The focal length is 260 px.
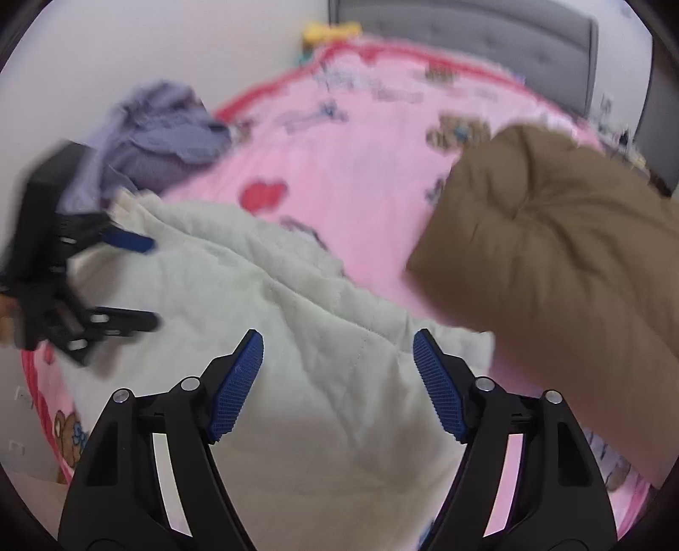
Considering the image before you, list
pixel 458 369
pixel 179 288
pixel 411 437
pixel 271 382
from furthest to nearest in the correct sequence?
pixel 179 288 > pixel 271 382 > pixel 411 437 > pixel 458 369

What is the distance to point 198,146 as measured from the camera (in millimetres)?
403

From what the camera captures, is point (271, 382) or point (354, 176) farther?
point (354, 176)

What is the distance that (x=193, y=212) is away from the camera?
226 mm

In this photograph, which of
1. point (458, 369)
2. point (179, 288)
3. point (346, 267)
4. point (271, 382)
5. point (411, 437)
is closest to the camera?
point (458, 369)

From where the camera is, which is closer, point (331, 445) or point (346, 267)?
point (331, 445)

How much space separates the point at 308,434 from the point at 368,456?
1.50 inches

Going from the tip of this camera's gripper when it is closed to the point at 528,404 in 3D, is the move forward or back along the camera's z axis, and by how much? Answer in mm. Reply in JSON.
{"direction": "back", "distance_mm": 65}

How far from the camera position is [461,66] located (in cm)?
75.7

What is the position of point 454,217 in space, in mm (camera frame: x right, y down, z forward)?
(106, -49, 222)

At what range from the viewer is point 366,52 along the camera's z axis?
2.892ft

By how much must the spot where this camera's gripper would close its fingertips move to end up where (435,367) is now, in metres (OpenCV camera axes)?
(0.035, 0.001, -0.040)

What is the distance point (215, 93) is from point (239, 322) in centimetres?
103.4

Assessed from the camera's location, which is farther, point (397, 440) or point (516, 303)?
point (516, 303)

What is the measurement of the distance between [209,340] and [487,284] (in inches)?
8.55

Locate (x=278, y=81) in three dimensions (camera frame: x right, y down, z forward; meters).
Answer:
(-0.227, -0.699, 0.759)

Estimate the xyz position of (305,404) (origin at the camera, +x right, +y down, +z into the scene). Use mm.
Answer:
(-21, 81, 142)

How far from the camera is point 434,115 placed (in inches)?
19.95

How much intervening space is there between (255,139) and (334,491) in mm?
584

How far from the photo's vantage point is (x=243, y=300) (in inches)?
7.11

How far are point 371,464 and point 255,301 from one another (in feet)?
0.443

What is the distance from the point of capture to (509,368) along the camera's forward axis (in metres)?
0.197

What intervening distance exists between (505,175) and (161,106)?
0.675m

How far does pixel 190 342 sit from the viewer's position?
0.510ft

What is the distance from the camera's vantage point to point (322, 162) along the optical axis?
0.408m

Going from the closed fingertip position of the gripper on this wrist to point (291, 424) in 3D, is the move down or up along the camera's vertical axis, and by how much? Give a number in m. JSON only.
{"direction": "down", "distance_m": 0.055}

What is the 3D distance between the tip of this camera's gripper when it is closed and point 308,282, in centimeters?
6.6
